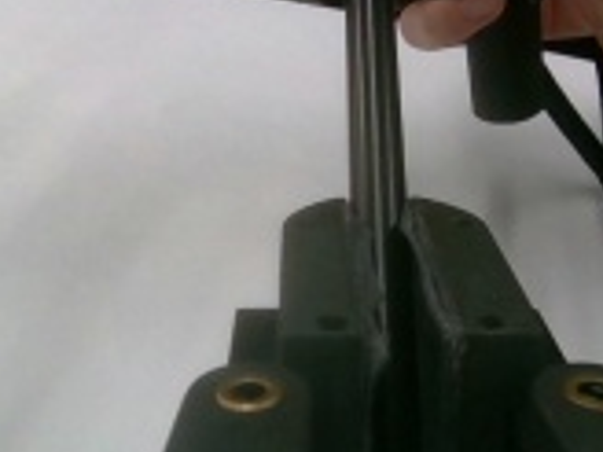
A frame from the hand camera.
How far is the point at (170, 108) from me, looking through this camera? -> Around 0.399 m.
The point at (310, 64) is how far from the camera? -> Around 0.470 m.
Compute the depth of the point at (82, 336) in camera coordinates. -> Around 0.258 m.
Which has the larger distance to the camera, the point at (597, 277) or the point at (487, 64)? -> The point at (597, 277).
